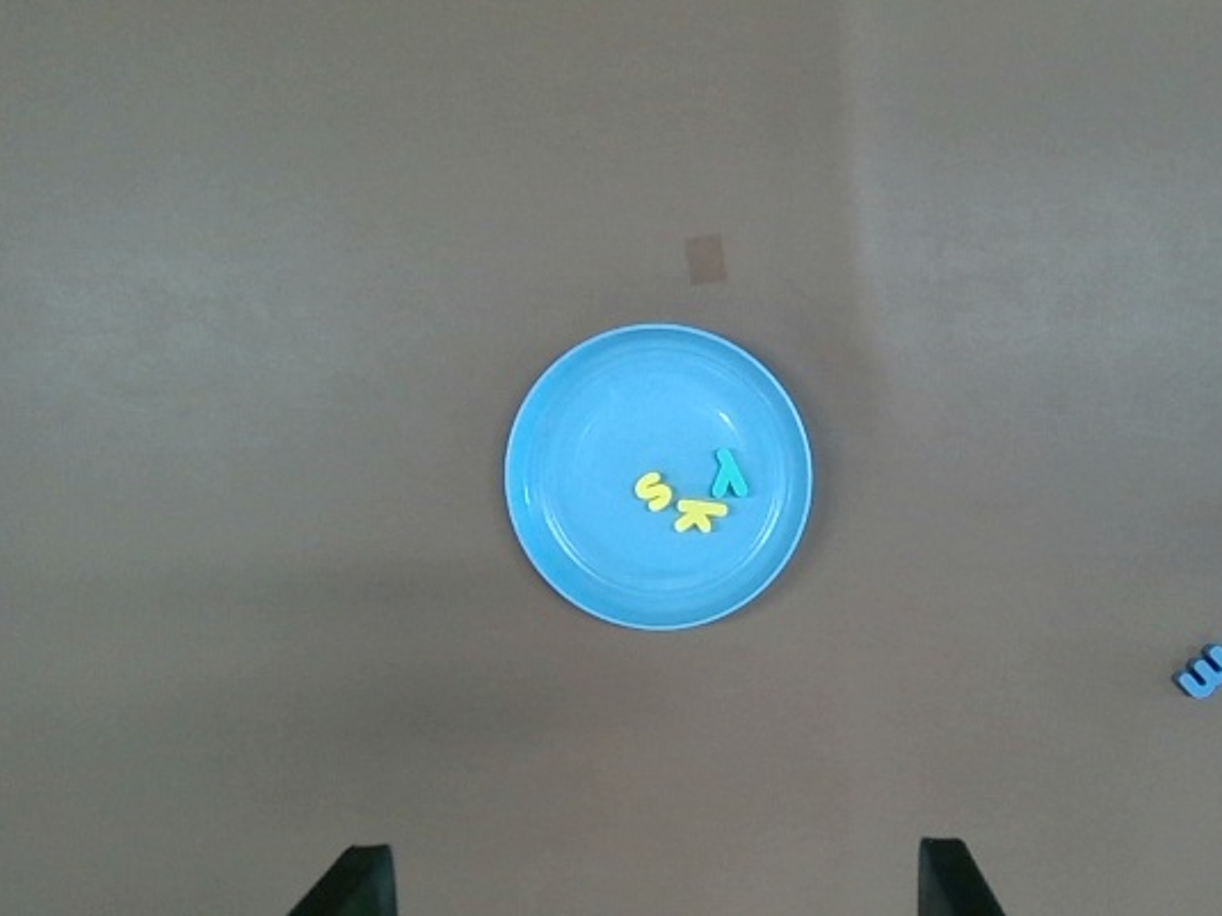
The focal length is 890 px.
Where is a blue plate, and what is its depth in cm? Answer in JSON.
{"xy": [647, 398], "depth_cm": 58.2}
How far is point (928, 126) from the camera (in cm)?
56.1
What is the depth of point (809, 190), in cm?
56.8
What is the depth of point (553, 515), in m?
0.588
